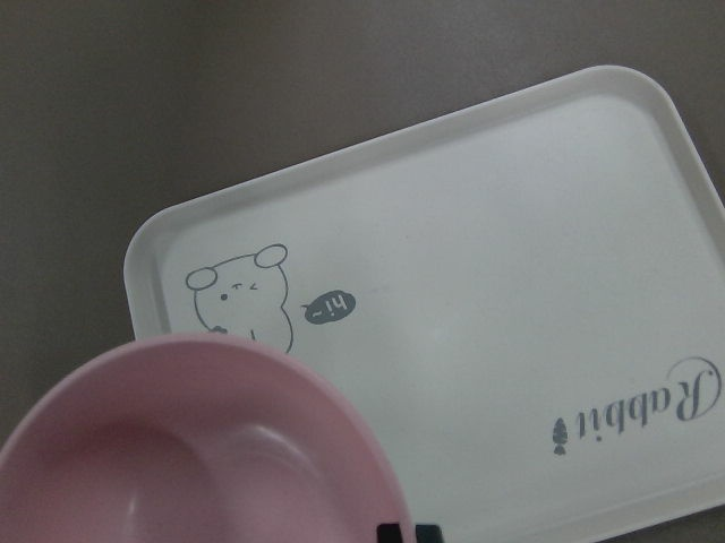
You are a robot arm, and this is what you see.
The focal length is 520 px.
Operator: So which is further, point (x=484, y=429) or the bowl at (x=193, y=453)?
Robot: Point (x=484, y=429)
Operator: Any idea how far point (x=573, y=92) is from the bowl at (x=193, y=453)?
Robot: Roughly 262 millimetres
Operator: What's the distance to point (x=9, y=273) from the camera position?
Robot: Roughly 310 millimetres
